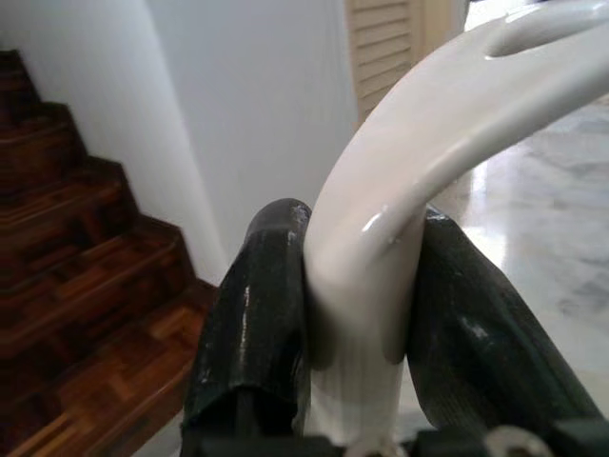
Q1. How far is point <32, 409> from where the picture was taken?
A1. 0.83 m.

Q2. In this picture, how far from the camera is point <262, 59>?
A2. 0.85 m.

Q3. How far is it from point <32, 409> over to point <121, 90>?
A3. 0.71 m.

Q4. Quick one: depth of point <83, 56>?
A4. 0.88 m.

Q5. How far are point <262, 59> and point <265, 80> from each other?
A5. 0.04 m.

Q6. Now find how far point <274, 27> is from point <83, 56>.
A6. 0.44 m.

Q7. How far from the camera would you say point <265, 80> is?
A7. 0.87 m.

